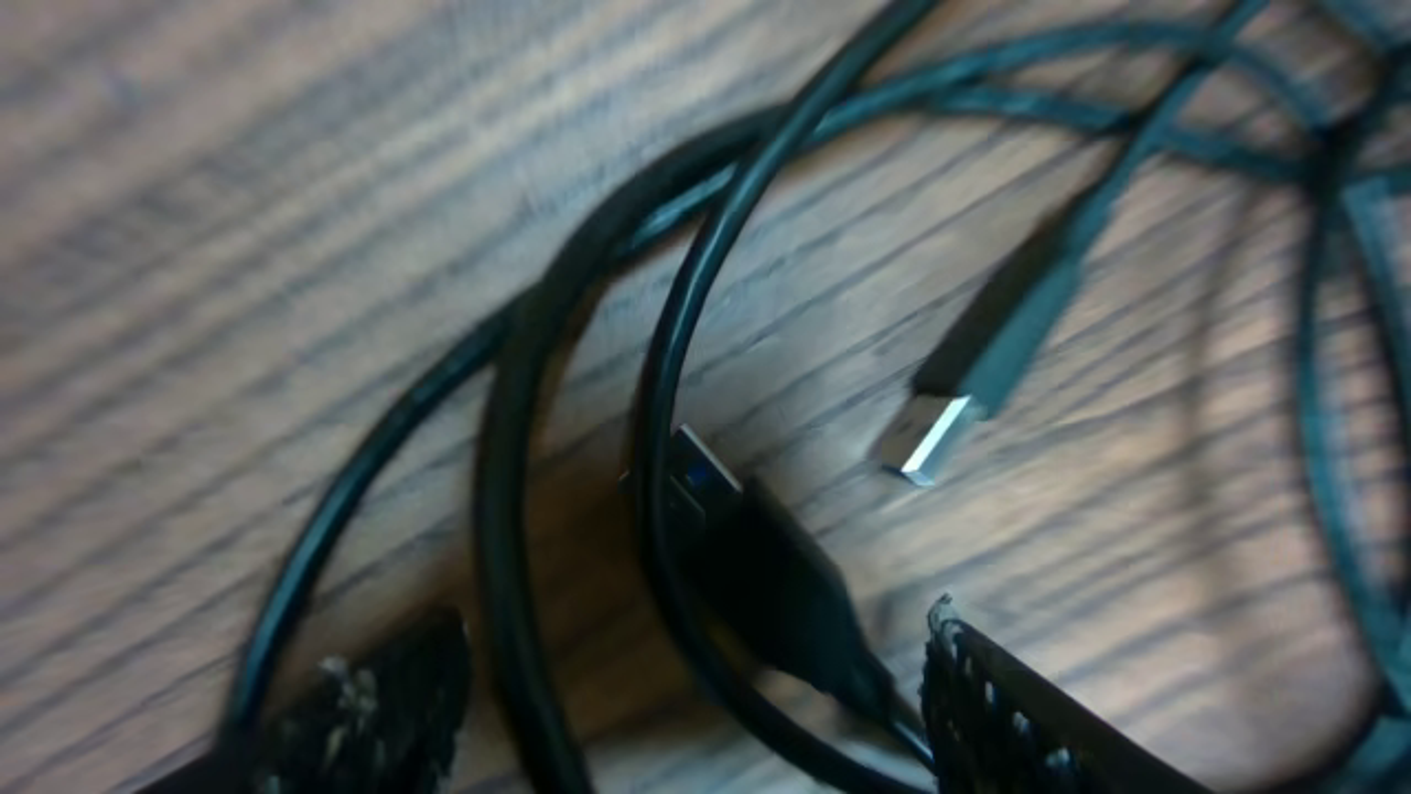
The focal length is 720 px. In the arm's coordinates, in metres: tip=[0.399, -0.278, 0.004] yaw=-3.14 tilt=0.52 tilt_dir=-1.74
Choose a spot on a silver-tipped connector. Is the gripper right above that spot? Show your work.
Silver-tipped connector: pixel (922, 433)
Going straight down, the gripper lands at: (696, 641)
Offset right in the image ~ 0.032 m
Offset up in the image ~ 0.029 m
Image right, in the arm's axes = (cos(yaw), sin(yaw)) = (cos(-3.14), sin(-3.14)) = (-1.000, -0.002)
Image up, in the arm's axes = (-sin(yaw), cos(yaw)) = (0.002, -1.000)
Move = offset right * image right + offset up * image up = 0.032 * (-1.000, -0.002) + 0.029 * (0.002, -1.000) = (-0.032, -0.029) m
New position = tip + move = (0.399, -0.278) + (-0.032, -0.029) = (0.367, -0.307) m
Distance to move = sqrt((-0.032)**2 + (-0.029)**2) = 0.043 m
Lined up (within 0.02 m)? 0.043 >= 0.02, so no
